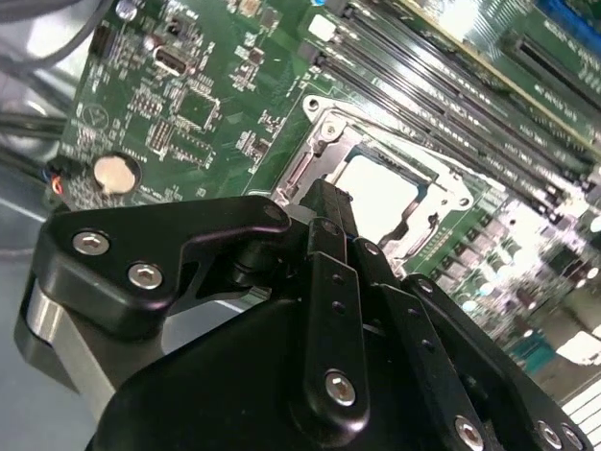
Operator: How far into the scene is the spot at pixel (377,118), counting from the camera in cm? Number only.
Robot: 18.0
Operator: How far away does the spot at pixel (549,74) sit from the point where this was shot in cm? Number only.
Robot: 16.5
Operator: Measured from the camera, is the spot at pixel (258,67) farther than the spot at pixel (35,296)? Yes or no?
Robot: Yes.
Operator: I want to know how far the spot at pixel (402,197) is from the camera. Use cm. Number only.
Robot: 19.1
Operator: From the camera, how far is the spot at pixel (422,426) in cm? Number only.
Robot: 6.8
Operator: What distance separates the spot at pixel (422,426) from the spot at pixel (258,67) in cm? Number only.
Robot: 15.4
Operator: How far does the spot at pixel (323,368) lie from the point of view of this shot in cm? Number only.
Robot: 6.5
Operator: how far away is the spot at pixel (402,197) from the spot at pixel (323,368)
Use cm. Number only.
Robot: 14.0
